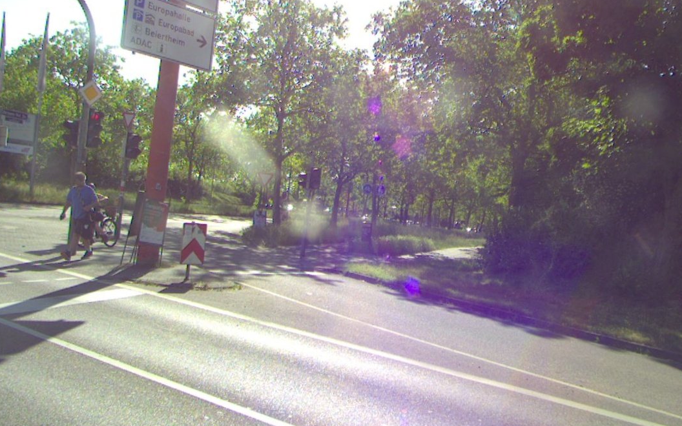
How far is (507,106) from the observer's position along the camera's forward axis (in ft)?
105

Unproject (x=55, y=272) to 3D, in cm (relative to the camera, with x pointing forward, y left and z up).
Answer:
(1168, 507, -102)

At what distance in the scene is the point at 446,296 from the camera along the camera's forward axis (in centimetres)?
1425

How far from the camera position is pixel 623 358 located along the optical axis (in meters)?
9.64

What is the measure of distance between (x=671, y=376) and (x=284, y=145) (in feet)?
105

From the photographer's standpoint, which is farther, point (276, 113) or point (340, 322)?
point (276, 113)

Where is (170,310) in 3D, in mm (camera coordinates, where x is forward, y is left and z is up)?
(9004, 2356, -1301)

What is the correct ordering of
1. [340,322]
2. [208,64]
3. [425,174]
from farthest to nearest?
[425,174] → [208,64] → [340,322]

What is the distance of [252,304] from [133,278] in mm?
2840

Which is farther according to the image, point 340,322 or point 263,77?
point 263,77

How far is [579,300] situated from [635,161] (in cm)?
342

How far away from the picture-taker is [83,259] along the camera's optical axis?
45.5ft

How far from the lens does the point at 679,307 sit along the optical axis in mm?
12714

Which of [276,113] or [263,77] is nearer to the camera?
[263,77]

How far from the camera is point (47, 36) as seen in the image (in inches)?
1440

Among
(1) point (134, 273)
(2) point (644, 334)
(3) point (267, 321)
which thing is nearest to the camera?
(3) point (267, 321)

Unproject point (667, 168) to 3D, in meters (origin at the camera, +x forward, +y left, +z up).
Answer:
(12.33, -6.51, 0.86)

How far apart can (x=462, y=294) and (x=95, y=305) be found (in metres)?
8.17

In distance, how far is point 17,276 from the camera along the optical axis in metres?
10.4

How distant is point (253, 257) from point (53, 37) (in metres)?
27.5

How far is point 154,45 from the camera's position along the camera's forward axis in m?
13.2

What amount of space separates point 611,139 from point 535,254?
429 cm

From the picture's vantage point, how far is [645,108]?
38.3ft
